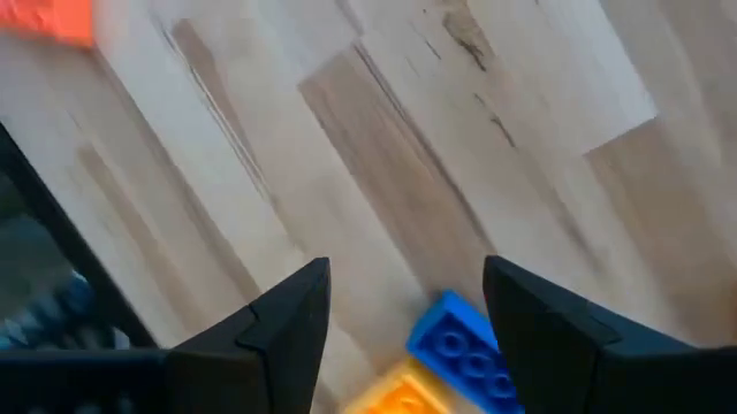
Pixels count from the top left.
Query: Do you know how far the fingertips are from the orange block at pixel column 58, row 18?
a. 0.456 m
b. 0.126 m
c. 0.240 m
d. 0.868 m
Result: c
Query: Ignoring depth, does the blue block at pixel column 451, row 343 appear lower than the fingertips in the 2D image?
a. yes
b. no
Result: a
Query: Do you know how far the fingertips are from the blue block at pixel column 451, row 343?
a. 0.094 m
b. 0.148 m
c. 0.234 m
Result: a
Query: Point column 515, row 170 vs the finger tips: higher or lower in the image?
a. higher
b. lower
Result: a
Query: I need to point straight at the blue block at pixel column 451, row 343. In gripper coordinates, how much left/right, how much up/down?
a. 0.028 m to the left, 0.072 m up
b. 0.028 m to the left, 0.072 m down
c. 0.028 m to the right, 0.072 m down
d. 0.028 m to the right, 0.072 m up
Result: c
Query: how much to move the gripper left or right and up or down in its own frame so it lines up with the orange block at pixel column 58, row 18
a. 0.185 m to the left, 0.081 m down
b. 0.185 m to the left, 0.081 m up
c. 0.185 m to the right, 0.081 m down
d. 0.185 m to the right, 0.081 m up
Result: b
